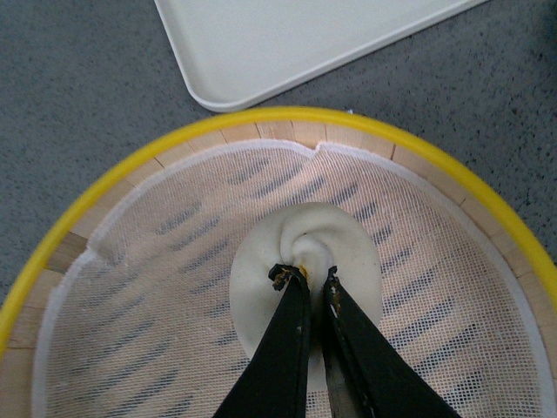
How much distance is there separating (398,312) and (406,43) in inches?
7.24

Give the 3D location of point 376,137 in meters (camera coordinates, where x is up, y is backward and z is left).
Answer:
(0.033, -0.148, -0.042)

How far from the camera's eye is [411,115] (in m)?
0.214

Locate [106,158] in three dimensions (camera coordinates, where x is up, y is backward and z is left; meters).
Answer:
(0.041, -0.251, 0.125)

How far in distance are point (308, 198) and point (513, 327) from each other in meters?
0.102

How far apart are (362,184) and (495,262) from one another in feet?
0.216

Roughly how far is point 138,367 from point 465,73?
251mm

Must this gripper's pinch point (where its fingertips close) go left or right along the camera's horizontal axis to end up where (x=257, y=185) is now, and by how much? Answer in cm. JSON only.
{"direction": "left", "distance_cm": 2.0}

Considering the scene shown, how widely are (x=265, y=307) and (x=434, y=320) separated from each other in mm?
87

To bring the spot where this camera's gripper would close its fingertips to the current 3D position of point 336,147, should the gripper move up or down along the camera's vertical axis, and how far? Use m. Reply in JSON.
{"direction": "up", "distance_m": 0.053}

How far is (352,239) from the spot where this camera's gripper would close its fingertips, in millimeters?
21

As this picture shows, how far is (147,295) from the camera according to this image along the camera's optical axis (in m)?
0.174

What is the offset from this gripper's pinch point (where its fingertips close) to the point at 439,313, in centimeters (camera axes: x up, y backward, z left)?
(-2.1, -4.6, -6.0)

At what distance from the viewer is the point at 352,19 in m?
0.254

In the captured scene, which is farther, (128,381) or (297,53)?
(297,53)

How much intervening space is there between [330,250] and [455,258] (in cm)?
8.1

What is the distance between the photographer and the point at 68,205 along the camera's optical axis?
243 millimetres

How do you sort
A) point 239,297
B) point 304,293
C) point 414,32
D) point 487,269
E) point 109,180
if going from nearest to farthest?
point 304,293 → point 239,297 → point 487,269 → point 109,180 → point 414,32

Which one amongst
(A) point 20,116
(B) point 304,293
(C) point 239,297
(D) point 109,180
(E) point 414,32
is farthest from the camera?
(A) point 20,116

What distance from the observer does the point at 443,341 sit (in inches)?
5.62

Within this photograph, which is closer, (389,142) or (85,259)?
(389,142)

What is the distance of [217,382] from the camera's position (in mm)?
152

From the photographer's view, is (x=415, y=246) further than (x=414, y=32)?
No

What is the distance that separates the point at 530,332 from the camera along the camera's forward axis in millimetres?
126

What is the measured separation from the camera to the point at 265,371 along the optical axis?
0.063m

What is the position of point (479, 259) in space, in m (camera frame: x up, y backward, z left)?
(-0.019, -0.144, -0.084)

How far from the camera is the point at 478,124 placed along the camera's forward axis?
20.5 cm
